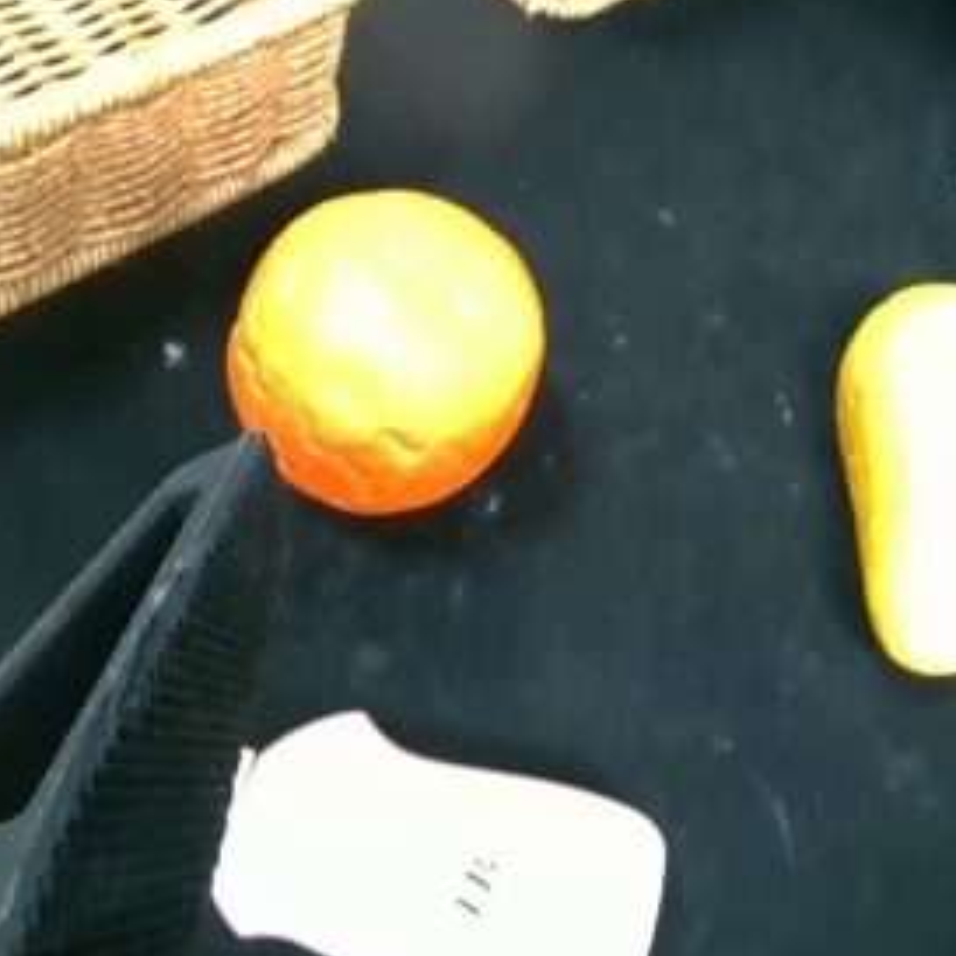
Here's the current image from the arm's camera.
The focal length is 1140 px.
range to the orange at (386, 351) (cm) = 24.0
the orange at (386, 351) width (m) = 0.066
